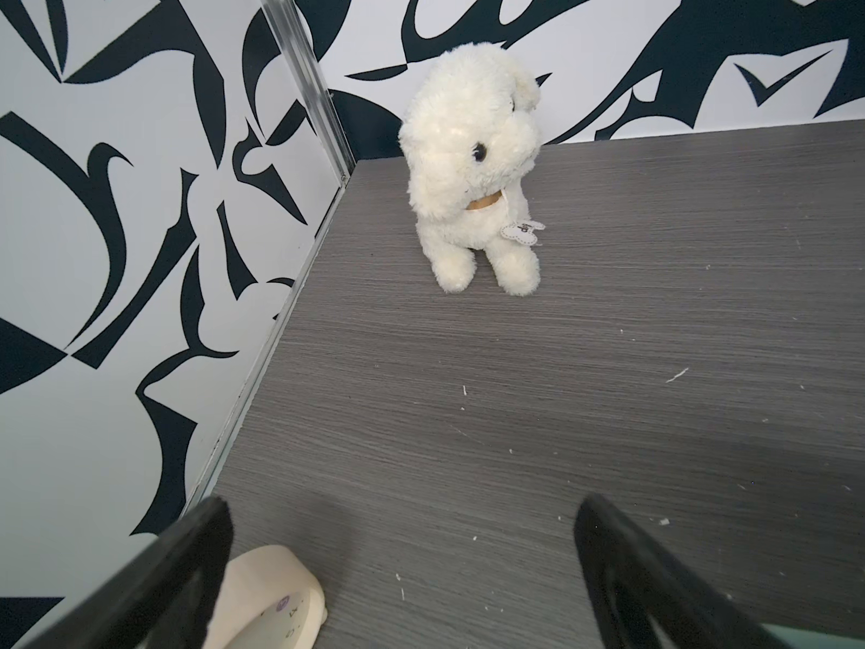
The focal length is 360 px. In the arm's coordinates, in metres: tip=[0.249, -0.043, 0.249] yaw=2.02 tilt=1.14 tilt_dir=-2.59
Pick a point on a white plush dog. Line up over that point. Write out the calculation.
White plush dog: at (473, 168)
Going straight down, the gripper lands at: (469, 580)
Error right in the picture ≈ 0.048 m
Error up in the picture ≈ 0.245 m
Picture right, in the arm's axes = (cos(yaw), sin(yaw)) = (cos(2.02), sin(2.02)) = (-0.434, 0.901)
Picture up, in the arm's axes = (-sin(yaw), cos(yaw)) = (-0.901, -0.434)
Move = error right × picture right + error up × picture up = 0.048 × (-0.434, 0.901) + 0.245 × (-0.901, -0.434) = (-0.242, -0.063) m
Target = tip + move = (0.249, -0.043) + (-0.242, -0.063) = (0.007, -0.106) m
Length of the move = √((-0.242)² + (-0.063)²) = 0.250 m
Lined up before the move (within 0.02 m)? 0.250 ≥ 0.02, so no
